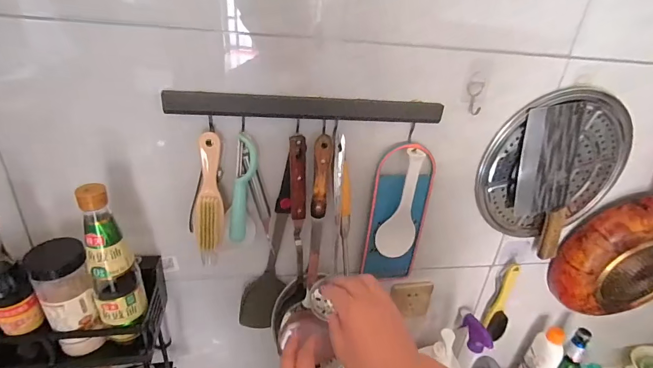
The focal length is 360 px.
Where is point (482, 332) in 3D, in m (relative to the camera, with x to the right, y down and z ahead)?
(0.309, 0.293, 0.712)

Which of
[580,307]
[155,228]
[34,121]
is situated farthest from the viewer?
[580,307]

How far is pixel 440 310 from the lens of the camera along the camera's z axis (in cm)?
77.4

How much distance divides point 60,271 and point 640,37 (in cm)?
125.6

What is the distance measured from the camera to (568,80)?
1.848ft

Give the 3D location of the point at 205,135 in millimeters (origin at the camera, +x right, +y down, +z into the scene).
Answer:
(-163, -65, 484)

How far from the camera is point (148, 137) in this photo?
52.3 centimetres

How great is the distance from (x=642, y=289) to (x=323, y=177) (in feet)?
2.348

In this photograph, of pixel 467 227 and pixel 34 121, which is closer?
pixel 34 121

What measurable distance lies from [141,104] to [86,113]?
0.223 ft

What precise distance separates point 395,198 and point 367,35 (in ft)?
0.846

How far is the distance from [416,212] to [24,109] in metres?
0.577

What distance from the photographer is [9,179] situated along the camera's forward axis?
496 mm

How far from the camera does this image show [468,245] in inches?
27.52

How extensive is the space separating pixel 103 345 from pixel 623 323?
138.5 cm

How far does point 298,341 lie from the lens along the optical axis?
50.4 cm

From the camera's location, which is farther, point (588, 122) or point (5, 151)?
point (588, 122)

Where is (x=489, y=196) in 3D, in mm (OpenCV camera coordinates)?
(287, 21, 633)

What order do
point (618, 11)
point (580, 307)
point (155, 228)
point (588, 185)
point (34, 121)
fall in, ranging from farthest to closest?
point (618, 11)
point (580, 307)
point (588, 185)
point (155, 228)
point (34, 121)

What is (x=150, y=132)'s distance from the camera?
0.522 meters

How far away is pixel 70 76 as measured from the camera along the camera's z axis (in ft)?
1.527

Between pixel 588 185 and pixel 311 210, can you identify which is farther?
pixel 588 185

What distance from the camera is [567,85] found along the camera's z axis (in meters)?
0.568
